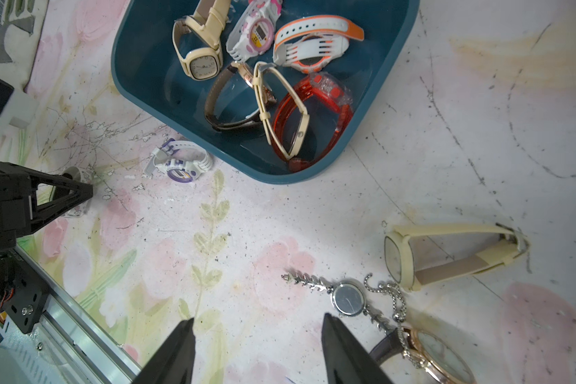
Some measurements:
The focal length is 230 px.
[request] Pushing a blind up over this picture from the bottom, which disappears first: the cream watch located at (446, 255) or the rose-gold watch located at (439, 358)?
[reply] the rose-gold watch
[request] Hit the storage box located at (130, 70) sideways toward the farthest side edge of the frame. Which way is that, left or right?
[reply] right
[request] Someone directly behind the camera, looking where it looks, wants to face the storage box located at (130, 70). Should they turn left or right?
[reply] left
